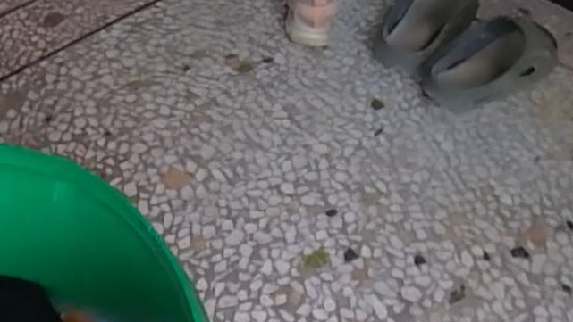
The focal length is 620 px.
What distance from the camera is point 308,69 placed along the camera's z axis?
1.00m

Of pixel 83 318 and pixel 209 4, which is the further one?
pixel 209 4

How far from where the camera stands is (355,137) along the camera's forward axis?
2.993ft

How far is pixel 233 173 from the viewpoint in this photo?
0.83m

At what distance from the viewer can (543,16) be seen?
47.14 inches

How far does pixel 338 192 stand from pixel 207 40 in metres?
0.36

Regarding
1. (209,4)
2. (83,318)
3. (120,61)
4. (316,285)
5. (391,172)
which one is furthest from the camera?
(209,4)

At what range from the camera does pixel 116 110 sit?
89.8 cm

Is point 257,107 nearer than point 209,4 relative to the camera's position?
Yes

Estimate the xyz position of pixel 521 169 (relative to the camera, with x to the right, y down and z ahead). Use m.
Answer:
(0.336, 0.013, 0.915)

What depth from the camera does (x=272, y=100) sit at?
94.2 cm

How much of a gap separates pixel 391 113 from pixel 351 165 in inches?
5.23

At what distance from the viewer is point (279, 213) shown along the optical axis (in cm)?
79.8

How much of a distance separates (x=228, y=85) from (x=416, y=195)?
32.8 cm

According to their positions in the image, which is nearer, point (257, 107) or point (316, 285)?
point (316, 285)

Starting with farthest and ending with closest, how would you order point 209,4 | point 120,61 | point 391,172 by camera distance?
point 209,4 → point 120,61 → point 391,172

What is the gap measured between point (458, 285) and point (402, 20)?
0.49 metres

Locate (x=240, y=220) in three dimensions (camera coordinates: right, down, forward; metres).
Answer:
(-0.059, 0.076, 0.783)

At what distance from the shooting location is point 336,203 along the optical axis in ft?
2.71

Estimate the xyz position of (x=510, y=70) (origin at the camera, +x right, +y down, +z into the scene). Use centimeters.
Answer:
(34.1, -13.8, 97.1)

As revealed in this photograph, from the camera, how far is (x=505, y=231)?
0.83m

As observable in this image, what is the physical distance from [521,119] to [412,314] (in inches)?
16.05

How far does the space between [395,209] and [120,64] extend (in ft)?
1.59
